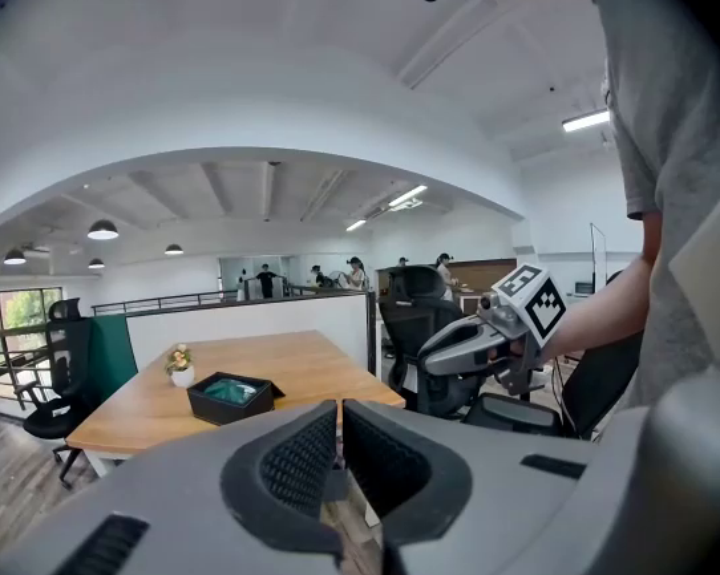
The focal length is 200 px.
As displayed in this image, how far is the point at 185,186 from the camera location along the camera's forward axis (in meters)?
3.400

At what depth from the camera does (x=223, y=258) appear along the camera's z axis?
512.0 centimetres

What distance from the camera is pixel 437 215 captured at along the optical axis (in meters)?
4.954

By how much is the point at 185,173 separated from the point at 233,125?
3401 mm

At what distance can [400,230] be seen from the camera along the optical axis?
5.786 metres

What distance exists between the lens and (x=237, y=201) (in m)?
4.907

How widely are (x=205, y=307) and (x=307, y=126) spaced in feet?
5.437

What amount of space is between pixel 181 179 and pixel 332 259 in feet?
15.127

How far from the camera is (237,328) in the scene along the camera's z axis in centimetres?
119.4

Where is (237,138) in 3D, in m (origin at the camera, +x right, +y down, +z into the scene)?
(-0.903, -1.166, 1.171)

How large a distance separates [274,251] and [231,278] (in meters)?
1.525

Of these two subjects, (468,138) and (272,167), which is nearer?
(468,138)

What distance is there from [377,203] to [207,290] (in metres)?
5.464

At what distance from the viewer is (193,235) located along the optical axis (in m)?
4.646

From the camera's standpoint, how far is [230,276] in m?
5.227

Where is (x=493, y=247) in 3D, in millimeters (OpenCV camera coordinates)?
(2822, -853, 3873)

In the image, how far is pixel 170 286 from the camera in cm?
437.3

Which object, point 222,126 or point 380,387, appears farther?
point 222,126

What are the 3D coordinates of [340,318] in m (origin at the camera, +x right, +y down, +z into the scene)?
(-0.148, 0.238, 1.537)

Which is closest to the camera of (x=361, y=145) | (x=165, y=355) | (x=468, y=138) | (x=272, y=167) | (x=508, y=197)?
(x=165, y=355)

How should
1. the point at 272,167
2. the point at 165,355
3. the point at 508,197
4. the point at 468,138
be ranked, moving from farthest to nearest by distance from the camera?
the point at 272,167, the point at 508,197, the point at 468,138, the point at 165,355

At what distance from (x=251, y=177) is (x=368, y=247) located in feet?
13.507

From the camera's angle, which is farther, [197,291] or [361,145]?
[197,291]
